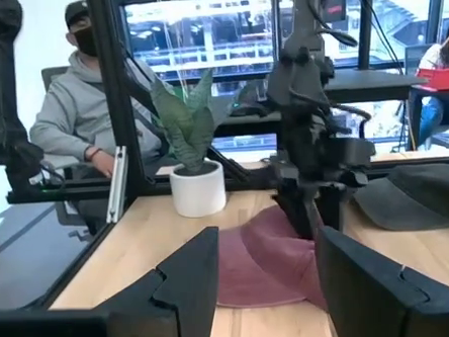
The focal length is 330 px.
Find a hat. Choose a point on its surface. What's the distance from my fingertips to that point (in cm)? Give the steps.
Where the fingertips would meet: pixel (273, 239), depth ≈ 10.9 cm
Hat: pixel (430, 196), depth ≈ 47.0 cm
Forward = object depth - fingertip depth = 47.0 - 10.9 = 36.1 cm
Right of the fingertips ≈ 26.0 cm
Down from the fingertips ≈ 0.1 cm
Distance = √(forward² + right² + down²) = √(36.1² + 26.0² + 0.1²) = 44.5 cm
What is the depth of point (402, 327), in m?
0.060
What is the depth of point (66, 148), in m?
1.269
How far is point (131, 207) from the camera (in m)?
0.631
